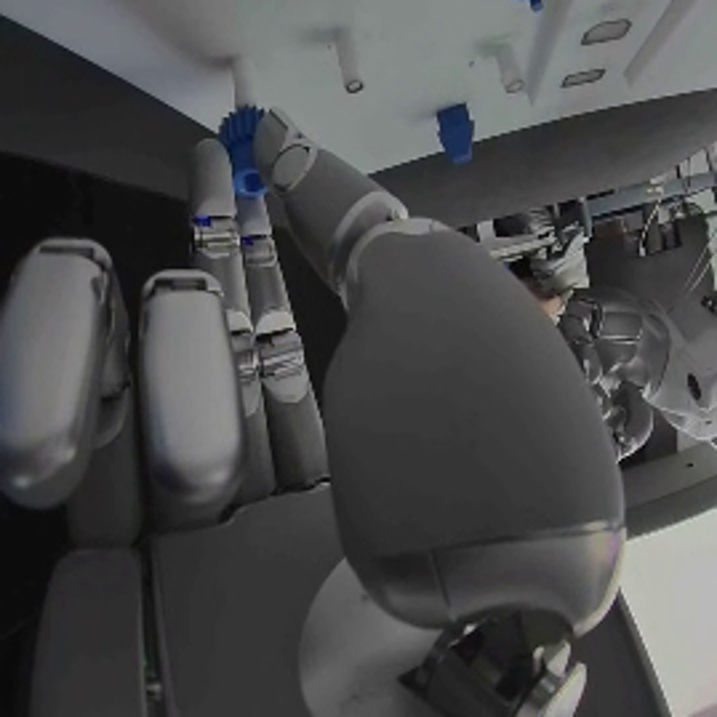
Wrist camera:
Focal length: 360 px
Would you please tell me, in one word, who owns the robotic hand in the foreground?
Unknown
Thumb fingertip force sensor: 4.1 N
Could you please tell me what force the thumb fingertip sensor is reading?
4.1 N
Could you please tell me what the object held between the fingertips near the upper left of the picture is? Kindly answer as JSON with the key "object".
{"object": "blue gear"}
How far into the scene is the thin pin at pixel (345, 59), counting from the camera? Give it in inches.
Its depth is about 4.4 inches.
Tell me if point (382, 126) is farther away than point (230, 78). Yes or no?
Yes.
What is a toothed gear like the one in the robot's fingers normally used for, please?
Transmitting rotation between parts
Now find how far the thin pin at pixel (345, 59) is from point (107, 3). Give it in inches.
Just about 3.3 inches.
